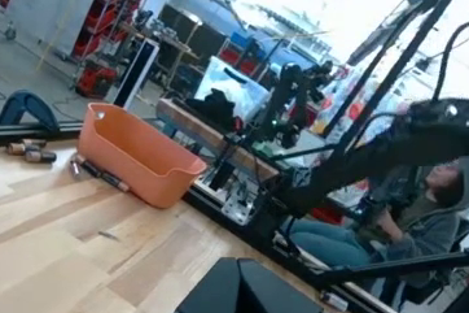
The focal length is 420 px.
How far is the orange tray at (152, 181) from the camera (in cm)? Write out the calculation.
True span ≈ 19.4 cm
Opposite edges: (84, 119), (187, 190)
Span in the image = √((187 - 84)² + (190 - 119)²) = 125 px
Depth = focal length · true span / span in the image = 420 · 19.4 / 125 = 65.2 cm
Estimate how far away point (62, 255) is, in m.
0.418
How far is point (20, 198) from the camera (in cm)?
46.5
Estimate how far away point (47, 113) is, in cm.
64.5
